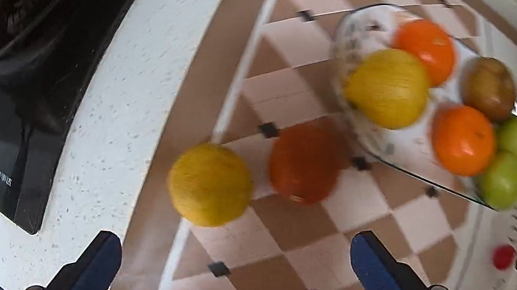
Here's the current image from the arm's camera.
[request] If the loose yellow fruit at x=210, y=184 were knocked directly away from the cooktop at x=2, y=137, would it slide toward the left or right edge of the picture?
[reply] right
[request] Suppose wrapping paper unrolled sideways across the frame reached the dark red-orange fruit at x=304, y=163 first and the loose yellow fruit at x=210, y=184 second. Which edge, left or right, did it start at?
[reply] right
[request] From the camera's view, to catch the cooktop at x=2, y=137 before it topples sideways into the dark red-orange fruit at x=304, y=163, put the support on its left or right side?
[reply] right
